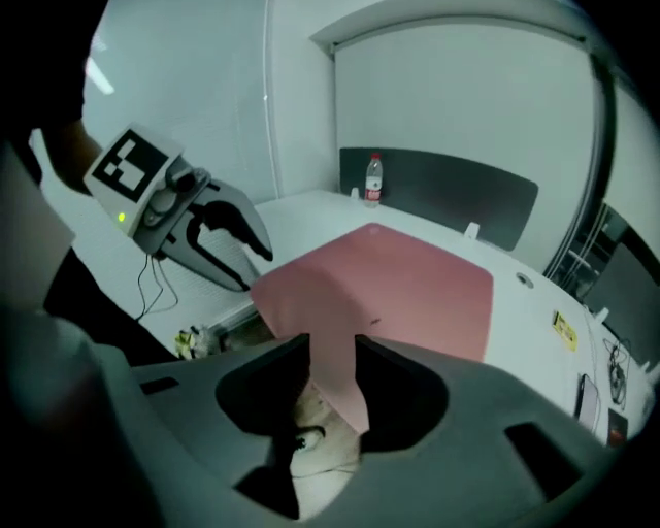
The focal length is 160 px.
- How far into the scene is the mat seen at (413, 285), counting from the camera? Give it in m.
- The depth is 0.284 m.
